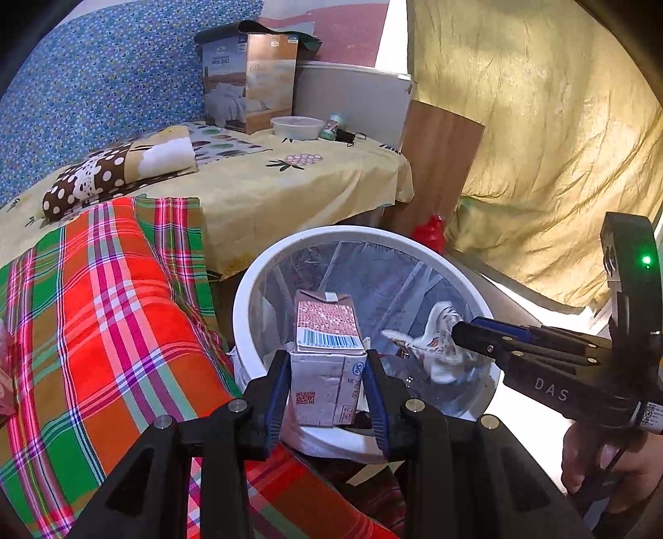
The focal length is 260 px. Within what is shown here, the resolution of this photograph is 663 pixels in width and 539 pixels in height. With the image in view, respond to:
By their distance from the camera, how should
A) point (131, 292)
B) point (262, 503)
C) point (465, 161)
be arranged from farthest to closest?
point (465, 161) > point (131, 292) > point (262, 503)

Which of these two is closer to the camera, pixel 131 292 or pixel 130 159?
pixel 131 292

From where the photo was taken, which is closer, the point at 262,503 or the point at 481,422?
the point at 481,422

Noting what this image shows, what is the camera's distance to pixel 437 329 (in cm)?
18.9

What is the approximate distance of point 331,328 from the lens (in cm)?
12.1

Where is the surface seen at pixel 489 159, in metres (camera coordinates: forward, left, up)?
(0.699, -0.583, 0.477)

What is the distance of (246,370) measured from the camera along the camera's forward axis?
15.1 cm

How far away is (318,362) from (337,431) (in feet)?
0.19

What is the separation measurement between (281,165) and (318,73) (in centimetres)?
72.7

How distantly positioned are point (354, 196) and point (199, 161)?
487 mm

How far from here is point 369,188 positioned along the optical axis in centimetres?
75.6

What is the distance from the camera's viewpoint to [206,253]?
1.591ft

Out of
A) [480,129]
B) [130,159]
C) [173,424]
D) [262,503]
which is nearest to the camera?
[173,424]

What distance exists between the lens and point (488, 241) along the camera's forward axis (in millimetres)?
854

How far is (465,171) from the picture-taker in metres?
0.76

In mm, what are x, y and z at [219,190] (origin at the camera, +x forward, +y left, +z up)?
(487, 237, 218)

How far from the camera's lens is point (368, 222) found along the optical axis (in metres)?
0.96

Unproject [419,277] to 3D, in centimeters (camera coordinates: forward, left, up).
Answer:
(29.3, -10.8, 1.6)

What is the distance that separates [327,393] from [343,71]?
1.23 m

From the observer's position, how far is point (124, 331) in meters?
0.14

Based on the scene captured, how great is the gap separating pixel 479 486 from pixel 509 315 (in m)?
1.05

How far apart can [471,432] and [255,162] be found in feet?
2.43

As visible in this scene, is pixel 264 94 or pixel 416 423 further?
pixel 264 94
